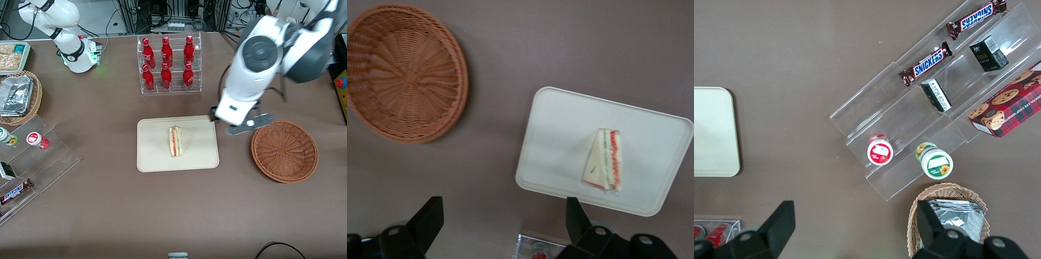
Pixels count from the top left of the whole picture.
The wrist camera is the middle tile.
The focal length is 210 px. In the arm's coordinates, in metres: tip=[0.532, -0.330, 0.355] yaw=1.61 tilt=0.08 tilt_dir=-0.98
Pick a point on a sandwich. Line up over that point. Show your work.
Sandwich: at (605, 158)
Spot straight below the gripper: (526, 123)
Offset right in the picture ≈ 0.185 m
Offset up in the picture ≈ -0.080 m
Picture right, in the arm's axes = (cos(yaw), sin(yaw)) = (cos(1.61), sin(1.61)) = (-0.039, 0.999)
Picture up, in the arm's axes = (-sin(yaw), cos(yaw)) = (-0.999, -0.039)
Move = offset right × picture right + offset up × picture up = 0.185 × (-0.039, 0.999) + (-0.080) × (-0.999, -0.039) = (0.073, 0.188) m
New position = tip + move = (0.532, -0.330) + (0.073, 0.188) = (0.605, -0.142) m
Distance to move = √(0.073² + 0.188²) = 0.202 m
Lined up before the move (within 0.02 m)? 0.202 ≥ 0.02, so no
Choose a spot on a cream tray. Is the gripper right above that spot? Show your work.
Cream tray: at (558, 140)
Spot straight below the gripper: (526, 123)
Offset right in the picture ≈ 0.079 m
Offset up in the picture ≈ -0.042 m
Picture right, in the arm's axes = (cos(yaw), sin(yaw)) = (cos(1.61), sin(1.61)) = (-0.039, 0.999)
Picture up, in the arm's axes = (-sin(yaw), cos(yaw)) = (-0.999, -0.039)
Move = offset right × picture right + offset up × picture up = 0.079 × (-0.039, 0.999) + (-0.042) × (-0.999, -0.039) = (0.039, 0.081) m
New position = tip + move = (0.532, -0.330) + (0.039, 0.081) = (0.571, -0.249) m
Distance to move = √(0.039² + 0.081²) = 0.090 m
Lined up (within 0.02 m)? 0.090 ≥ 0.02, so no
